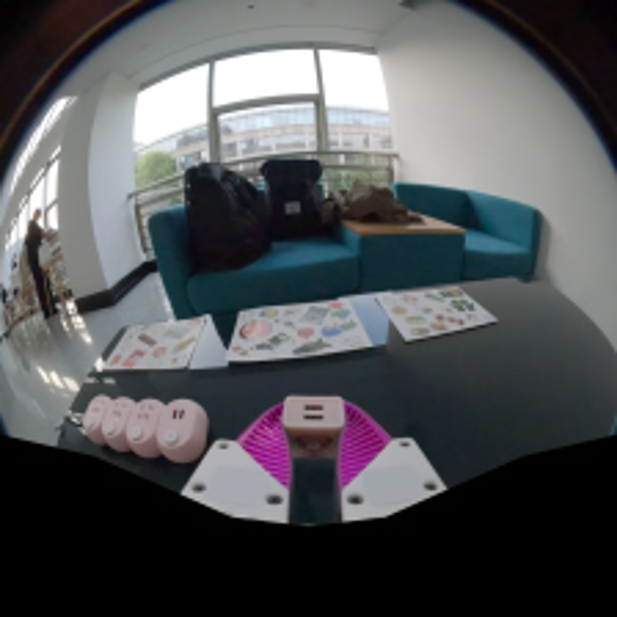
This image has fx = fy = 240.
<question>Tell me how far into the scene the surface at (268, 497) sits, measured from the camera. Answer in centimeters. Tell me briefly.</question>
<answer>The camera sees the surface at (268, 497) at a depth of 6.1 centimeters.</answer>
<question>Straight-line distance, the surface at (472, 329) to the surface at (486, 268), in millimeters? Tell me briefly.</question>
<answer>Going straight from the surface at (472, 329) to the surface at (486, 268) covers 729 millimeters.</answer>
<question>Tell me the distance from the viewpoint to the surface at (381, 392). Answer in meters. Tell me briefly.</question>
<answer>Seen from the camera, the surface at (381, 392) lies at a depth of 0.258 meters.</answer>
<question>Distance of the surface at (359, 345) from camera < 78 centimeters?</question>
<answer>Yes</answer>
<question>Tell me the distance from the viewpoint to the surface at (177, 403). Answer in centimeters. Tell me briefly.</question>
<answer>Along the camera's viewing axis, the surface at (177, 403) is 21.8 centimeters out.</answer>
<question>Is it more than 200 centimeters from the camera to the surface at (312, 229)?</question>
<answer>No</answer>
